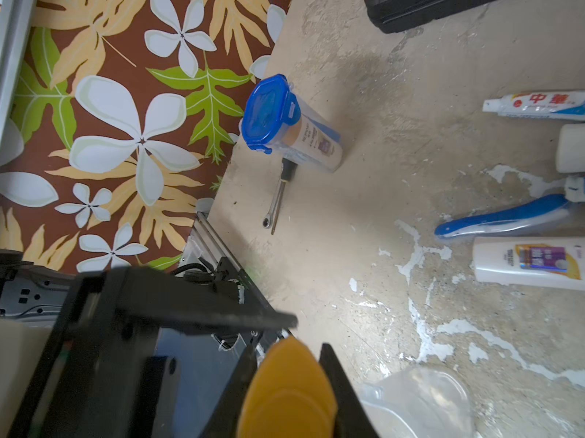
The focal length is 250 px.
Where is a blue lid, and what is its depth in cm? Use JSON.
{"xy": [270, 107], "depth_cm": 29.9}
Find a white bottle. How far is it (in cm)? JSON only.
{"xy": [543, 262], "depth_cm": 20.0}
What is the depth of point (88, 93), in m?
0.478
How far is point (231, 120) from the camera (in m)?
0.669
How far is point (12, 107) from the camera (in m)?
0.418
